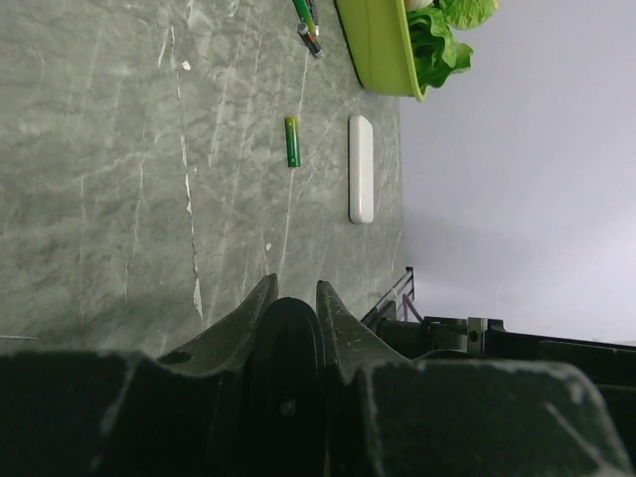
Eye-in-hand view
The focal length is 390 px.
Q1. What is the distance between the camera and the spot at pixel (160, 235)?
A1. around 21.3 centimeters

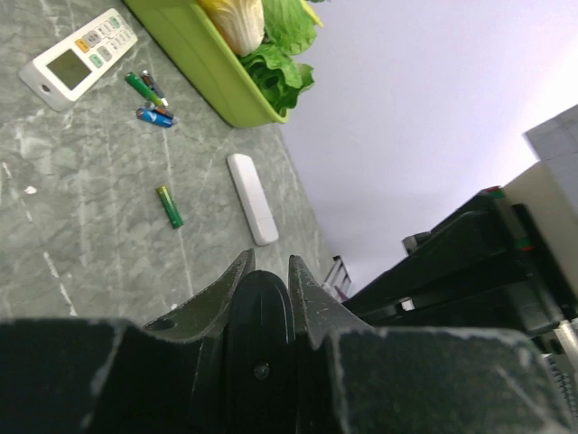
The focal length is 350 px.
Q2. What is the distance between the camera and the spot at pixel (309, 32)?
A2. around 52.7 centimeters

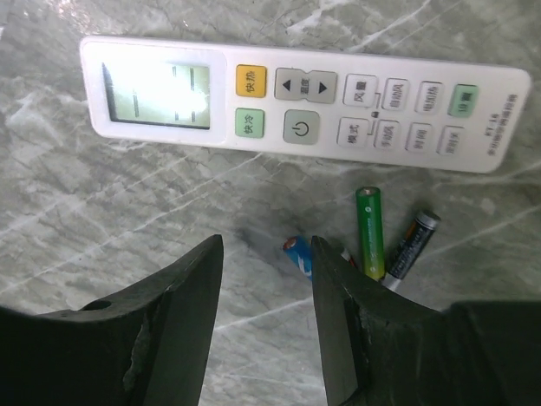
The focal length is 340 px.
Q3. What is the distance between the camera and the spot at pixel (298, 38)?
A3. around 12.3 centimeters

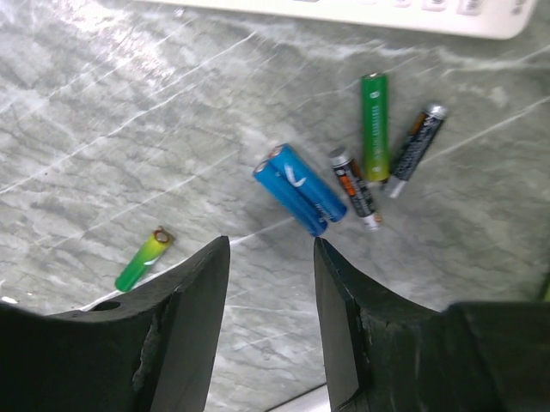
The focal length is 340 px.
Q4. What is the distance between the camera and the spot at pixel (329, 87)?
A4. around 13.4 centimeters

